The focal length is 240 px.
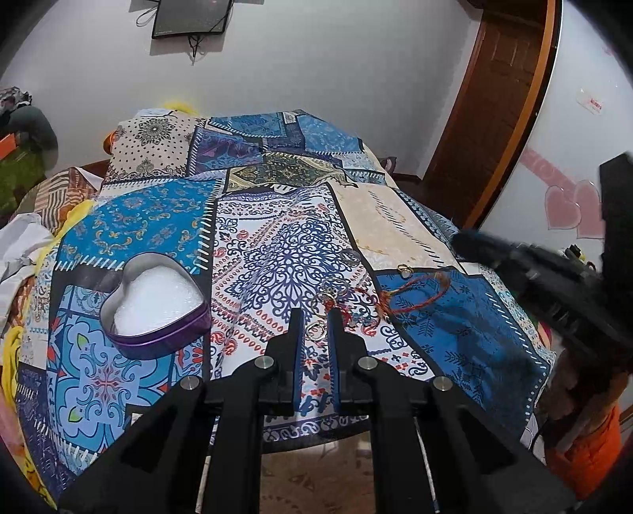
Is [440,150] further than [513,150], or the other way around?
[440,150]

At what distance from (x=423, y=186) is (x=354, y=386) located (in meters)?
2.385

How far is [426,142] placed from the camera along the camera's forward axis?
1928 mm

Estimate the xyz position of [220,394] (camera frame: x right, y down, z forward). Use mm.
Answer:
(-31, 45, 65)

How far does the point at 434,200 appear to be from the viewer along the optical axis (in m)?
1.997

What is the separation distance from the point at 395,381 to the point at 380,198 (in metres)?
0.386

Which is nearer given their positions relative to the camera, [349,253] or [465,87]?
[349,253]

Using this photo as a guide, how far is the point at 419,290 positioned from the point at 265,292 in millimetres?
145

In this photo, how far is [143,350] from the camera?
145 millimetres

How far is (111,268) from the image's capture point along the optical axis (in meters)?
0.193

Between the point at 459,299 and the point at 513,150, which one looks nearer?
the point at 459,299

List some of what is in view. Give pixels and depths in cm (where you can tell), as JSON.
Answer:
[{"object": "heart-shaped purple tin", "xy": [152, 300], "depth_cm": 17.6}, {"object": "red cord bracelet", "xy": [415, 292]}, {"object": "wooden door", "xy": [494, 110], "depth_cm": 122.6}]

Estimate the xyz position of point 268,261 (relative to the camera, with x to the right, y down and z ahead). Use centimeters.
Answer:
(-4.7, 0.6, 23.1)

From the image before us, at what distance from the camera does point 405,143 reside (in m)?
1.864

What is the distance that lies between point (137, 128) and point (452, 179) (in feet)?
6.925

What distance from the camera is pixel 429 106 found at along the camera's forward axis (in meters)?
1.638

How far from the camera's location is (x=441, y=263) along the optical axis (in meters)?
0.271

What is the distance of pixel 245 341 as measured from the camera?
158 millimetres
